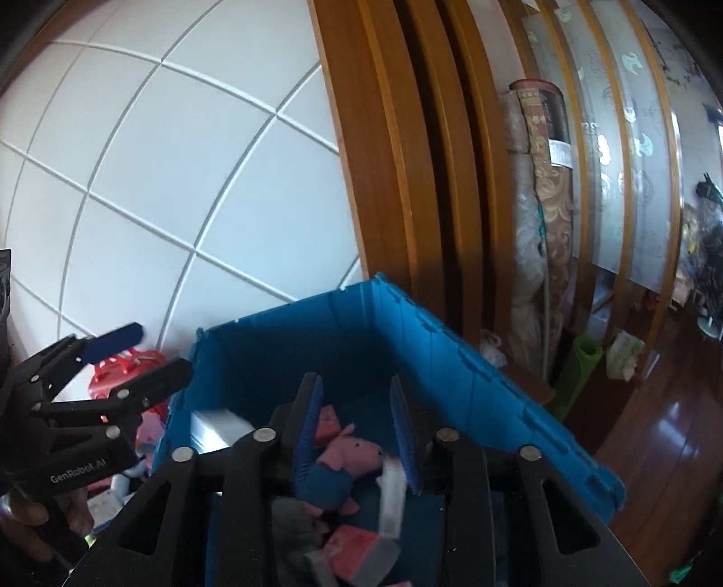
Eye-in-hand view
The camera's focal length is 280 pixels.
How far from the camera would you say the spot at (510, 113) is in cm? Answer: 63.7 cm.
How far from the camera would you say the pink pig toy at (350, 454) is in cm? Answer: 45.5 cm.
How far from the camera would you say the spot at (282, 386) is in cm? Answer: 61.3 cm.
